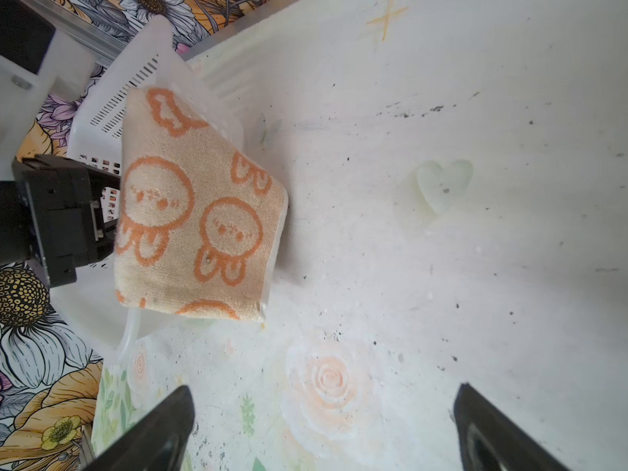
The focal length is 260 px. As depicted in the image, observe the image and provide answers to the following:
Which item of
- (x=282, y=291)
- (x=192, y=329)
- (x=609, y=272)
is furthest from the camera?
(x=192, y=329)

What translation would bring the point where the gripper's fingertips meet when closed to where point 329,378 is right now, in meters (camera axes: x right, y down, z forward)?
(0.010, 0.050, 0.110)

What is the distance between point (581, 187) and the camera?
0.13 meters

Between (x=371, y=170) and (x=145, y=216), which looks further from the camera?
(x=371, y=170)

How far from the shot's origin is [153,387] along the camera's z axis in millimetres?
390

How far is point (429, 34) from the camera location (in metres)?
0.19

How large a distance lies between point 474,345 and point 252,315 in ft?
0.51

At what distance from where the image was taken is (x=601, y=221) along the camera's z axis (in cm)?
12.0

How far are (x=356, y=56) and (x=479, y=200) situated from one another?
15.4cm

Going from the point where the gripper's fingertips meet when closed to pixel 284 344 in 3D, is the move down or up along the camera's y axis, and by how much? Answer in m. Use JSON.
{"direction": "down", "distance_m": 0.038}

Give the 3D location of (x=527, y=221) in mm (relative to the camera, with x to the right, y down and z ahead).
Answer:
(114, -7, 137)

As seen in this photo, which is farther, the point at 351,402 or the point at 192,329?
the point at 192,329

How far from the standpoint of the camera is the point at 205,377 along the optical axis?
12.15 inches

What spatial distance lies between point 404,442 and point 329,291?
10.6 cm

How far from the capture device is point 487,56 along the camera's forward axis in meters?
0.16

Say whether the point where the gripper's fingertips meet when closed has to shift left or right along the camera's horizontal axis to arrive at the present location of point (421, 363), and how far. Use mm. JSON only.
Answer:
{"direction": "right", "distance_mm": 65}

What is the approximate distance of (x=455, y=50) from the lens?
0.17m

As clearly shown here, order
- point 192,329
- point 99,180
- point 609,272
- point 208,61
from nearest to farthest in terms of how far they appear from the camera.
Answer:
point 609,272, point 99,180, point 192,329, point 208,61

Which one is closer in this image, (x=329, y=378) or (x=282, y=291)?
(x=329, y=378)

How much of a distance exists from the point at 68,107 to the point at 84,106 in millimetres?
192

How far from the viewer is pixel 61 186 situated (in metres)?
0.16

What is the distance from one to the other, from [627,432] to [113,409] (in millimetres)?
666

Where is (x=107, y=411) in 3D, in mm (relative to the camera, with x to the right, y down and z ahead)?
(-392, 312, 500)

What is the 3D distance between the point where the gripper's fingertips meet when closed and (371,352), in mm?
101

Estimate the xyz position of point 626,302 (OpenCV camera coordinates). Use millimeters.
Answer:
(139, 27, 111)

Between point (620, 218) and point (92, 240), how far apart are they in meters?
0.30

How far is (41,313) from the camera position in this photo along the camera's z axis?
0.51 meters
